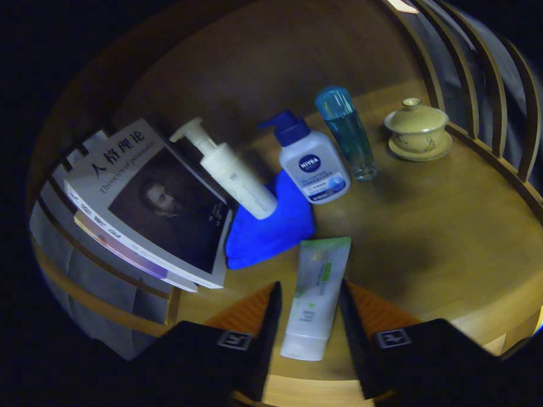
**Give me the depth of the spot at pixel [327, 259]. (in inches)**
It's about 7.1 inches away.

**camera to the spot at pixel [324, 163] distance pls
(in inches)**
About 7.9 inches.

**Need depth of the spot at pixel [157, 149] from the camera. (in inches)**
Approximately 9.4 inches.

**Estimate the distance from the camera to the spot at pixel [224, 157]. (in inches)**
The spot at pixel [224, 157] sits about 8.6 inches away.

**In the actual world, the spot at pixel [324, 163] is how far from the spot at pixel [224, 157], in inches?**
4.5 inches or so.

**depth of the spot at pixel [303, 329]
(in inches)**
It's about 5.6 inches away.

